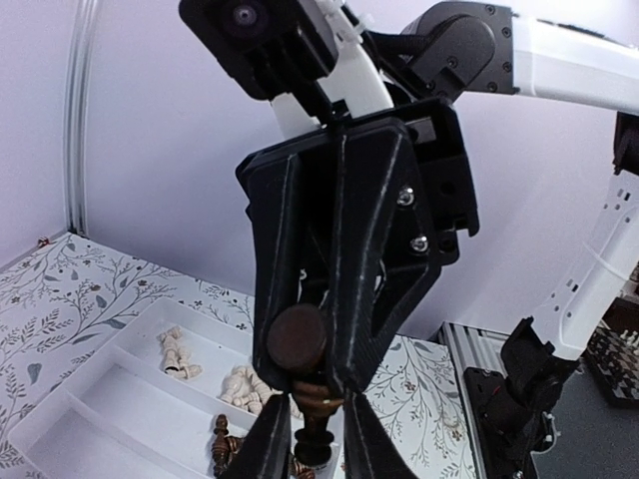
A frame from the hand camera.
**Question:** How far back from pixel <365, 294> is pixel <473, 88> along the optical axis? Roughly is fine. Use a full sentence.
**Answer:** Subtracting the depth of pixel <365, 294> from that of pixel <473, 88> gives 10 centimetres.

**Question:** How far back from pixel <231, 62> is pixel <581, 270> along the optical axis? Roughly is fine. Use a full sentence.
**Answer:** Subtracting the depth of pixel <231, 62> from that of pixel <581, 270> gives 17 centimetres.

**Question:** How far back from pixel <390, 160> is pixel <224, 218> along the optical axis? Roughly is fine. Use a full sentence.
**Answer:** Subtracting the depth of pixel <390, 160> from that of pixel <224, 218> gives 43 centimetres.

